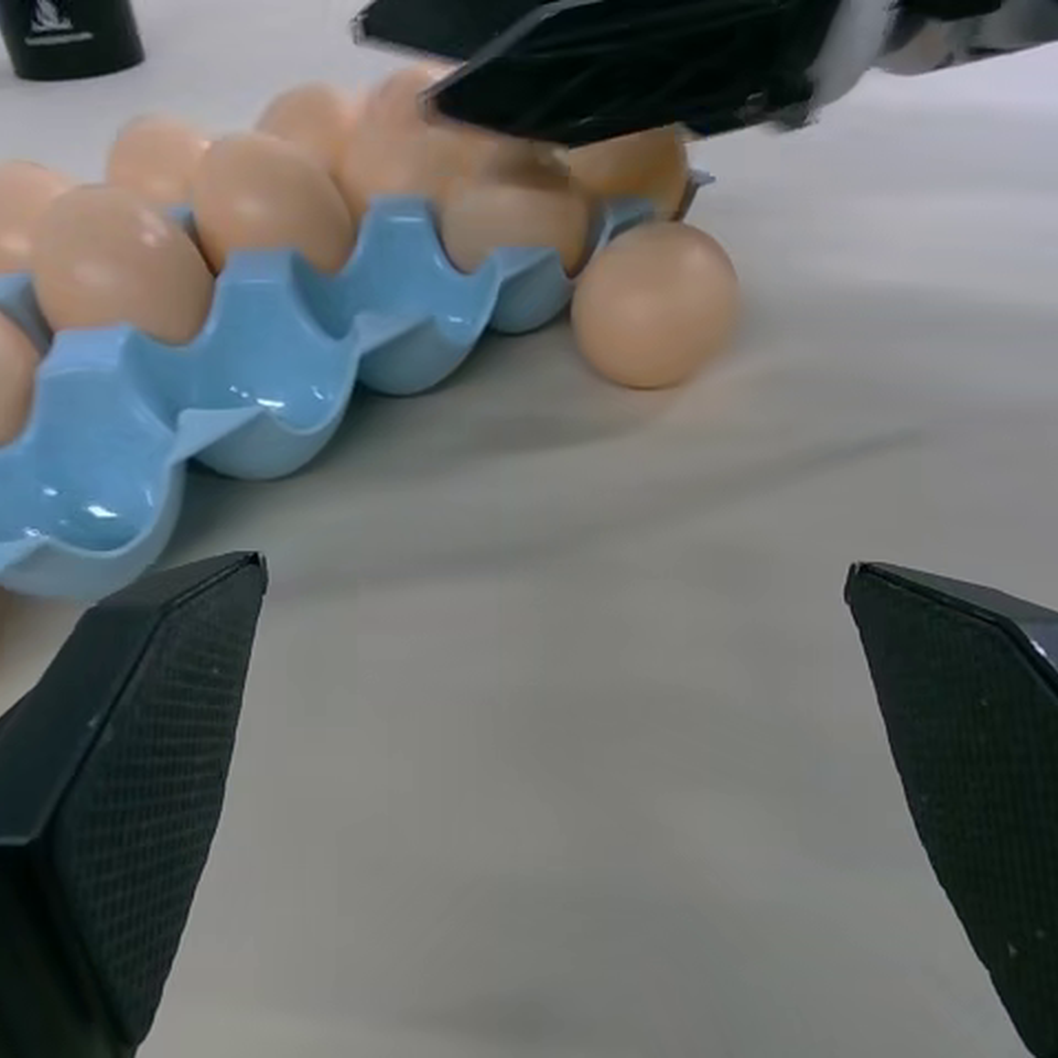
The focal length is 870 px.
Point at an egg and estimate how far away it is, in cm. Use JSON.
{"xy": [113, 263], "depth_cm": 20.9}
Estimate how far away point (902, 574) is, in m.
0.10
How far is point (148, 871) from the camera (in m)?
0.07
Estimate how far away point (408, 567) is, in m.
0.19
